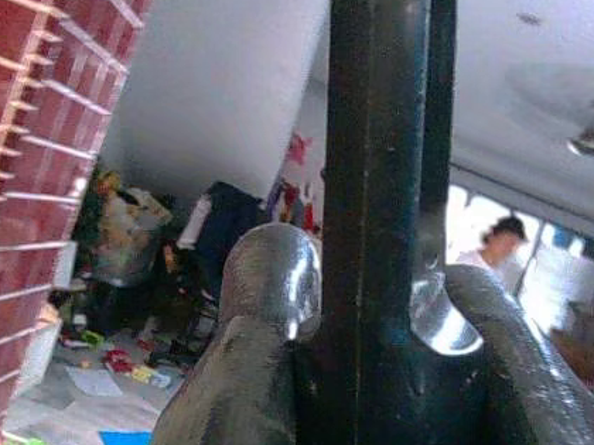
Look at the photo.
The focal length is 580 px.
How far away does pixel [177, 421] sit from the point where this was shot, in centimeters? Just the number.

6.0

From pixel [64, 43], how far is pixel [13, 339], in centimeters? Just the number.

28.6

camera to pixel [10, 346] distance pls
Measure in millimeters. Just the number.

575

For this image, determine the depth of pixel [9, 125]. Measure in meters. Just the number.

0.453

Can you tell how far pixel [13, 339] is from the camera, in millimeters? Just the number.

571

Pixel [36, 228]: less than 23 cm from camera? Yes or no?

no

